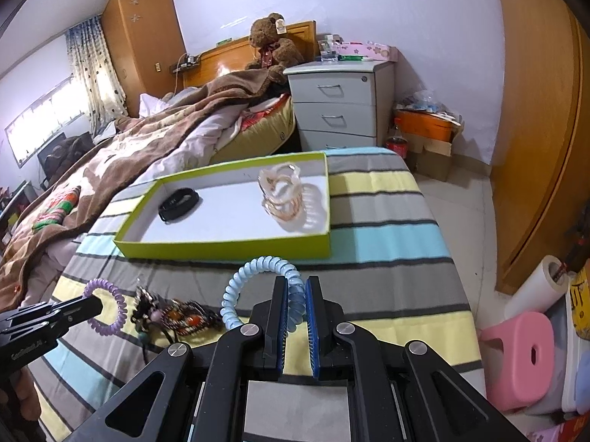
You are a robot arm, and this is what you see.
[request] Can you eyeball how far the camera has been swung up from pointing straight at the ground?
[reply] Approx. 47°.
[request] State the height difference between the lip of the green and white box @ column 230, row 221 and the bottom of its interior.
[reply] Approx. 3.1 cm.
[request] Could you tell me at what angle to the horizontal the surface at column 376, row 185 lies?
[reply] Approx. 0°.
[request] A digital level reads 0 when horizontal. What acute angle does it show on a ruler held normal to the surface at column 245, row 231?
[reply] Approx. 89°.
